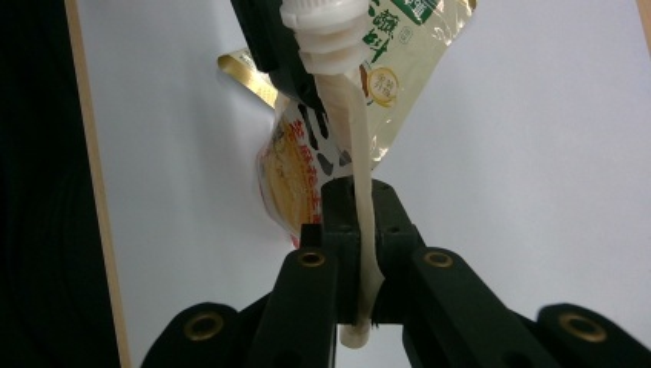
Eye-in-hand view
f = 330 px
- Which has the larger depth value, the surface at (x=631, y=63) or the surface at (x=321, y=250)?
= surface at (x=631, y=63)
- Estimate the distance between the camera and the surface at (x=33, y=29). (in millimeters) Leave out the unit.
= 247
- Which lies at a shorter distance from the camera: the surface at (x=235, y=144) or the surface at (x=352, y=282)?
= surface at (x=352, y=282)
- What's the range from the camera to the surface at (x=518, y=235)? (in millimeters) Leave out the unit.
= 268
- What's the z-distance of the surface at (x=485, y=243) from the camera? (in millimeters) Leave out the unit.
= 259
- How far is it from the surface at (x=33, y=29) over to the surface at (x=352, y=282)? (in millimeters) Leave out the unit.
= 312
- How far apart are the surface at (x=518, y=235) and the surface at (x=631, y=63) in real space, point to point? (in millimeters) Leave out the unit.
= 226
